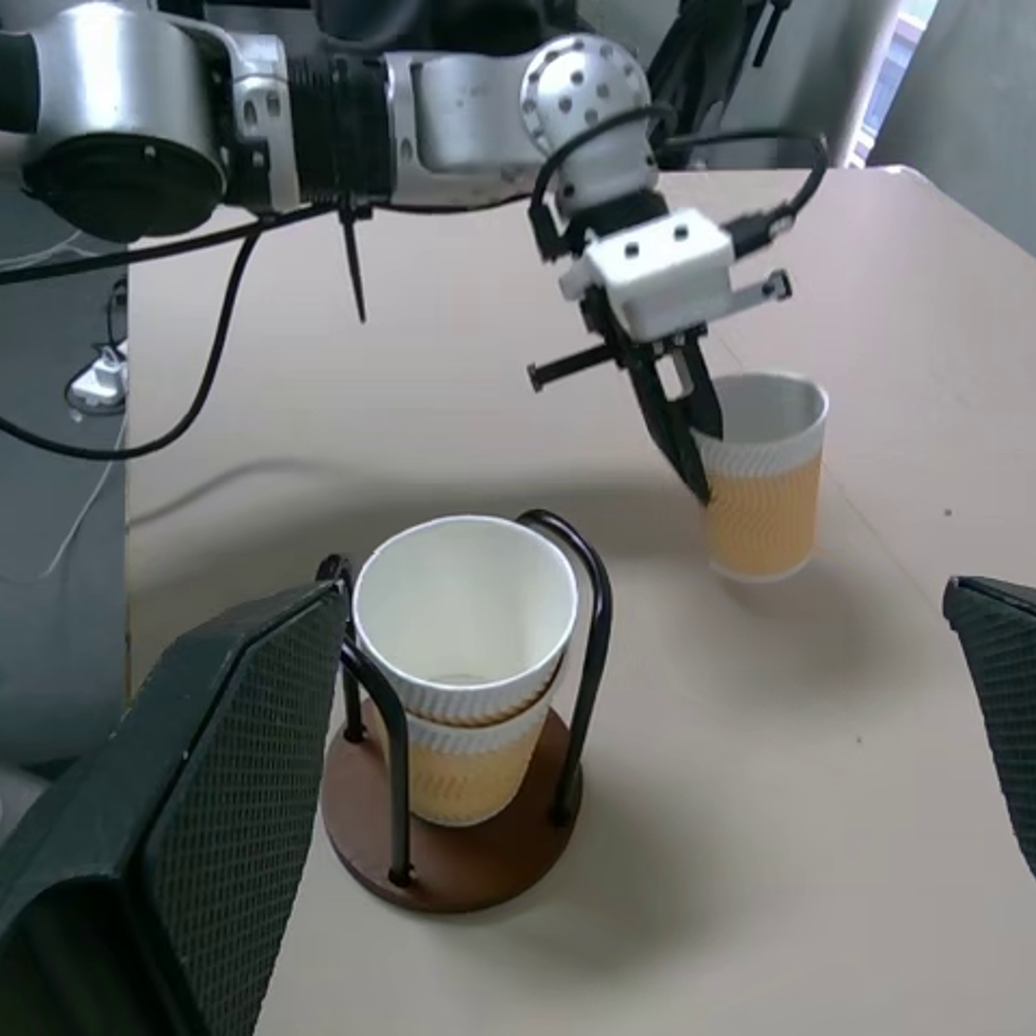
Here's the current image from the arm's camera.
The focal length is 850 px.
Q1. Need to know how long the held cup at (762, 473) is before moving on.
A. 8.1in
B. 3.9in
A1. B

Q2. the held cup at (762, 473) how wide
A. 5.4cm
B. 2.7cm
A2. A

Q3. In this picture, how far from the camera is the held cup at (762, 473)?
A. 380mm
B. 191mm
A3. A

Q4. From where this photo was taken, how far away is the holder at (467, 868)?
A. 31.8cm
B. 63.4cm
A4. A

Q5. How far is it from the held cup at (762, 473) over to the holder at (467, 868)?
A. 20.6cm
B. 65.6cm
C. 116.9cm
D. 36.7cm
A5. A

